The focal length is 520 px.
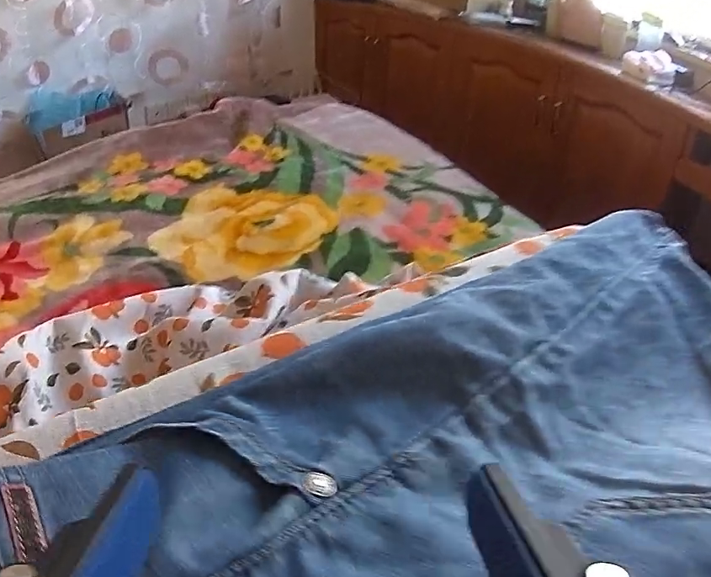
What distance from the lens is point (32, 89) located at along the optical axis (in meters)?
1.37

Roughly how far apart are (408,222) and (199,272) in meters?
0.35

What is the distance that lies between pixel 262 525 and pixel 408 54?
171.6 centimetres

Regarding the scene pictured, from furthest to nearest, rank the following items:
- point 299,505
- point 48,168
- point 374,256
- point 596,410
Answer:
1. point 48,168
2. point 374,256
3. point 596,410
4. point 299,505

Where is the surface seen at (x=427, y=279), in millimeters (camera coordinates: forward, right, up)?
(297, 41, 5)

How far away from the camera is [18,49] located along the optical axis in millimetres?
1270

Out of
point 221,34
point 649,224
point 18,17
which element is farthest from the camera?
point 221,34

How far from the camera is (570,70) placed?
3.922ft

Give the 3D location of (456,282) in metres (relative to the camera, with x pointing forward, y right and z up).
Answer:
(0.297, 0.058, 0.004)

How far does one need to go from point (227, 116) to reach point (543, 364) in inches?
42.88

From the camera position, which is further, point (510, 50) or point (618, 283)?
point (510, 50)

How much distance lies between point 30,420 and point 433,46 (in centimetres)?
152.7

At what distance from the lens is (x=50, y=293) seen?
650 mm

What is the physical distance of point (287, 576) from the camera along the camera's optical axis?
0.432 feet

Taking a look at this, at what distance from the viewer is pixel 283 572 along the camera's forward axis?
0.13 metres

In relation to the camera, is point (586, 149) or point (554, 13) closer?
point (586, 149)

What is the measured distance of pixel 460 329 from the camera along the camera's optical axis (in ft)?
0.74

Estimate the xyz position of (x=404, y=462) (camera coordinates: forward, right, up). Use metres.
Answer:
(0.177, 0.018, -0.061)

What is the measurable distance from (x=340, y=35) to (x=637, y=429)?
6.345 ft

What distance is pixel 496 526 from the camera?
0.287 ft

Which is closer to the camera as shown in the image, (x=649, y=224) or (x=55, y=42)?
(x=649, y=224)

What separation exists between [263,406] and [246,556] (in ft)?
0.20

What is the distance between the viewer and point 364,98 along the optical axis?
1871 millimetres
